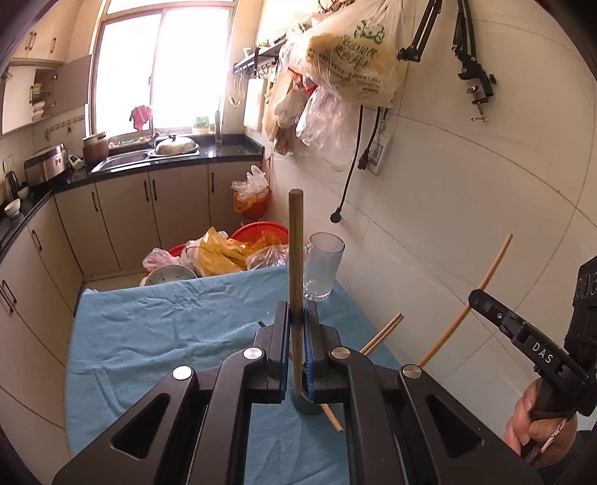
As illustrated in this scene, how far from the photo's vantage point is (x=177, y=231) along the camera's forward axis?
1.367 m

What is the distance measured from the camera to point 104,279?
1.257 meters

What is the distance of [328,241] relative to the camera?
20.43 inches

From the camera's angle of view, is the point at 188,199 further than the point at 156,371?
Yes

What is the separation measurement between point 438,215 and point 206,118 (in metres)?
1.741

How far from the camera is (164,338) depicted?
1.276 feet

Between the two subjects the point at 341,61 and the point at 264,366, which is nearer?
the point at 264,366

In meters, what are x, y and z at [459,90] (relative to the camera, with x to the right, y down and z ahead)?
(0.325, -0.316, 0.287)

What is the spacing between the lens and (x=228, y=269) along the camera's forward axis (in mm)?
816

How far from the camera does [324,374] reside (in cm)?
7.2

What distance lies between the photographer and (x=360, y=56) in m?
0.331

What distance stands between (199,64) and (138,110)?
60.3cm

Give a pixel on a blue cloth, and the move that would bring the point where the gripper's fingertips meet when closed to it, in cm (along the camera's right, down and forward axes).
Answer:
(149,328), offset (-31.5, 13.5, 26.6)

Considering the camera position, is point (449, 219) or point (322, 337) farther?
point (449, 219)

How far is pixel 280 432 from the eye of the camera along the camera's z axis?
287 mm

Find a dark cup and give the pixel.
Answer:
(310,405)

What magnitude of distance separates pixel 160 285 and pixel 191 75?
167.9cm

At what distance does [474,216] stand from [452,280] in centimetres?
14.7

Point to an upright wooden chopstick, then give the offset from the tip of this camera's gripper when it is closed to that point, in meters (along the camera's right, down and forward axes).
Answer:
[295, 261], offset (0.000, -0.029, -0.026)

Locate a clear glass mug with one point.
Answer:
(323, 269)

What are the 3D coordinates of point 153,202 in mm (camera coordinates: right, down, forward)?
(-870, -281, 1182)

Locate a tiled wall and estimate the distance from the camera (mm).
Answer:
(466, 208), 357 mm
